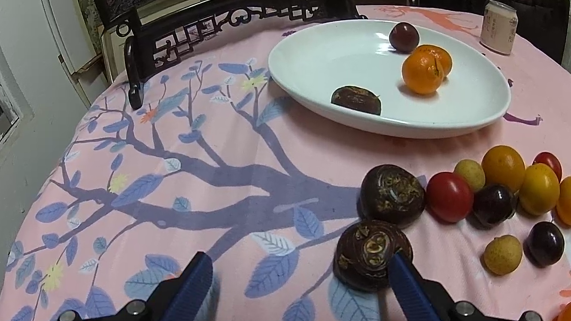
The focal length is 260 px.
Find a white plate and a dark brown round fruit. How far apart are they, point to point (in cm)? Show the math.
White plate: at (319, 59), depth ≈ 29.0 cm
Dark brown round fruit: at (367, 245), depth ≈ 12.8 cm
Gap across the image ≈ 17.9 cm
Depth gap = 29.0 − 12.8 = 16.2 cm
Total distance = √(gap across the image² + depth gap²) = √(17.9² + 16.2²) = 24.1 cm
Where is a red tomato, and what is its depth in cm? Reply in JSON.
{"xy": [448, 192], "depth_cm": 13.9}
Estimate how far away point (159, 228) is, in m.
0.172
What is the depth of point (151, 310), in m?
0.071
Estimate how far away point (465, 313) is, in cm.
6.5
